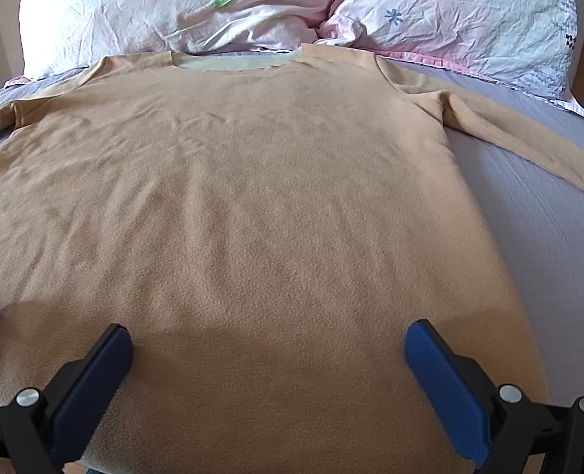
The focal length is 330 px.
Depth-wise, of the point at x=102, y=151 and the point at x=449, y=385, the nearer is the point at x=449, y=385.
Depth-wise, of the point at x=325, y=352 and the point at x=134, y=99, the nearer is the point at x=325, y=352.
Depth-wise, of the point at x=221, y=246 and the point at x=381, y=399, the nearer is the point at x=381, y=399.
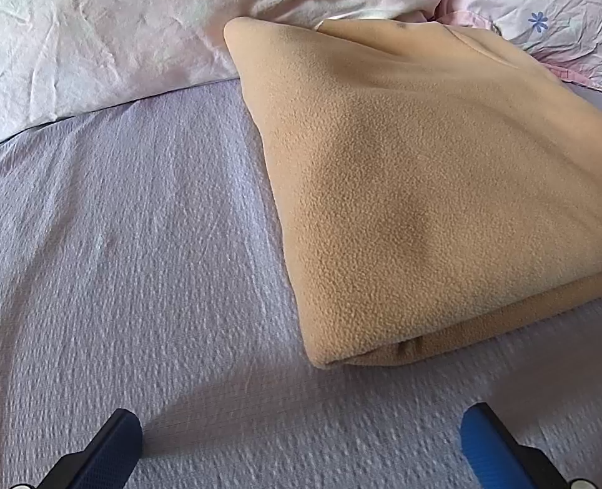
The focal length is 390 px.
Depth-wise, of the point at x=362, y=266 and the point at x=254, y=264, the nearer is the point at x=362, y=266.
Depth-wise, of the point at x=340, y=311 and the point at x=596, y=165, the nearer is the point at x=340, y=311.
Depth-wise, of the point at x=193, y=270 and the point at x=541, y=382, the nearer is the point at x=541, y=382.
